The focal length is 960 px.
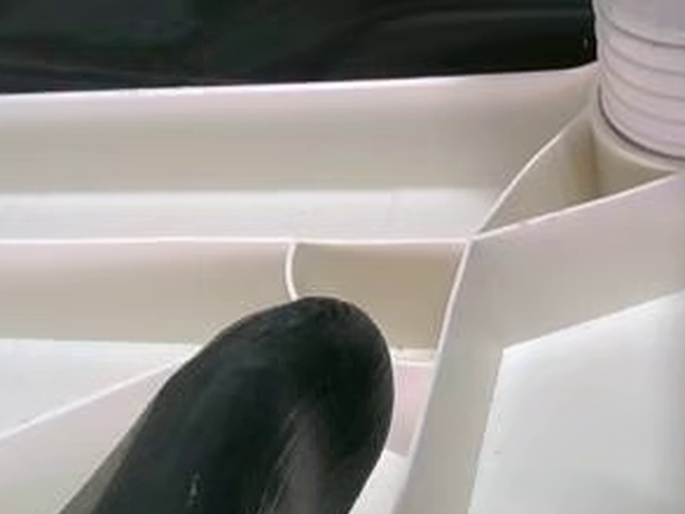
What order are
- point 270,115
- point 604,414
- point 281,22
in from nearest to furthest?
point 604,414
point 270,115
point 281,22

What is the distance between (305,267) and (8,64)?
0.681ft

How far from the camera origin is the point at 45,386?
232 mm

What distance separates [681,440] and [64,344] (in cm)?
14.9

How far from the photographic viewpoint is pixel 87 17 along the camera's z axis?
0.376m

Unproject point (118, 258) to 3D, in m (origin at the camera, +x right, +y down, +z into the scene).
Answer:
(-0.049, 0.000, 0.224)

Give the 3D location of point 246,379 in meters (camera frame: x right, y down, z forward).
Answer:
(-0.007, 0.010, 0.078)

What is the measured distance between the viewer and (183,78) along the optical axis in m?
0.329

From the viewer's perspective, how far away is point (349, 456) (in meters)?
0.088

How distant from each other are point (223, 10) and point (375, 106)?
0.464 feet

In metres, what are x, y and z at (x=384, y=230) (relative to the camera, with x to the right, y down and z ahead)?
(0.011, -0.007, 0.239)

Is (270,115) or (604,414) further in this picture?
(270,115)

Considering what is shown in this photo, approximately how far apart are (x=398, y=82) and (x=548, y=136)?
38mm

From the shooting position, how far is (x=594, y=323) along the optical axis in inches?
7.73

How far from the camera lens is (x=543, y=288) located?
19.3cm

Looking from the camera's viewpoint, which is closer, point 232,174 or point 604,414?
point 604,414

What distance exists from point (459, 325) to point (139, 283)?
0.081 m

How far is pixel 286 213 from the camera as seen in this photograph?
255mm

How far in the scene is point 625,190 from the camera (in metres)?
0.184

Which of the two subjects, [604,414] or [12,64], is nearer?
[604,414]

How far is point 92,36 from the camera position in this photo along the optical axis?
0.365 m

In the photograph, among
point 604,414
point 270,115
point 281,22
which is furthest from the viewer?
point 281,22

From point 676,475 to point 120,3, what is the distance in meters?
0.290
